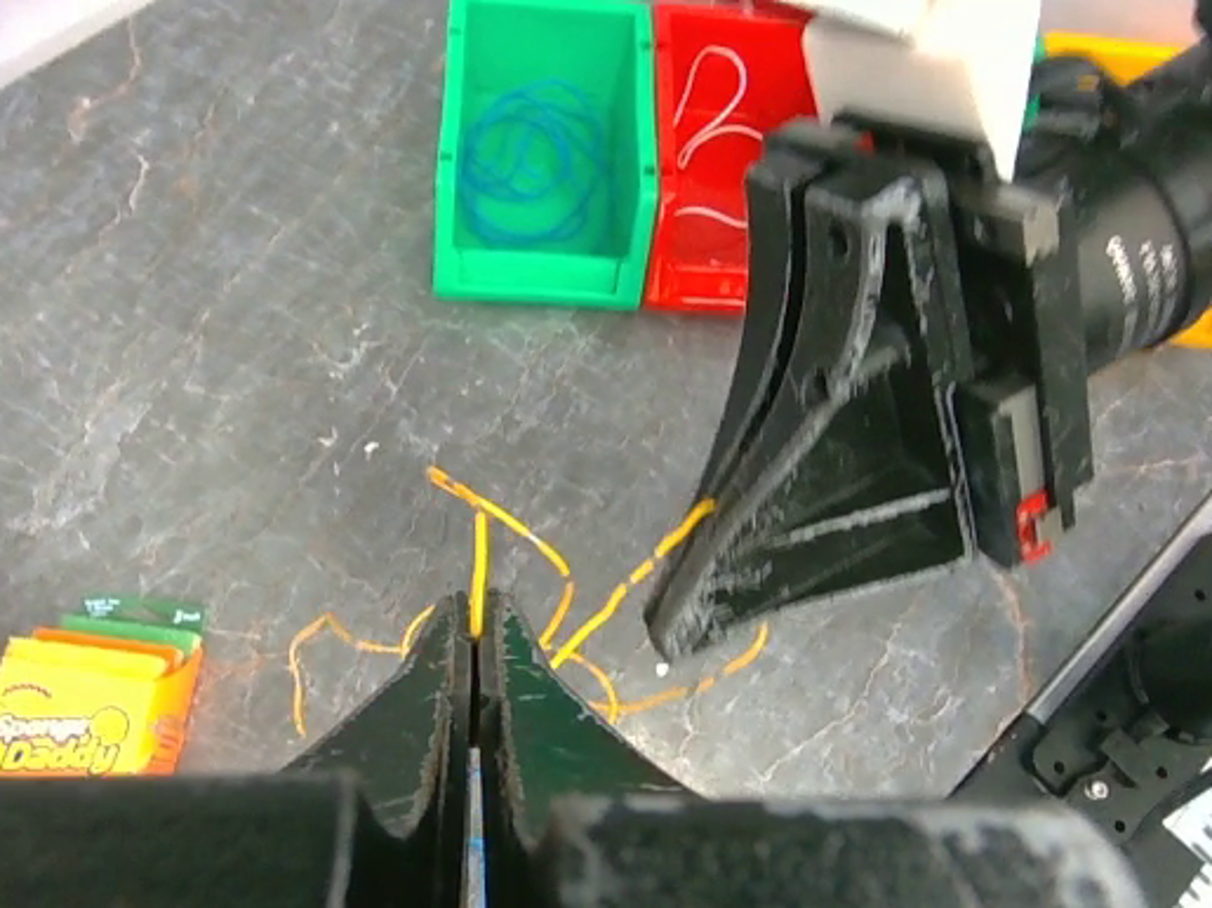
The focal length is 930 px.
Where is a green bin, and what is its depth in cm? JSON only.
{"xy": [547, 182], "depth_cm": 59.1}
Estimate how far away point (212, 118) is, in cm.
59.5
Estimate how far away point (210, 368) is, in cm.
53.8
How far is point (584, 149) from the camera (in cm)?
59.4
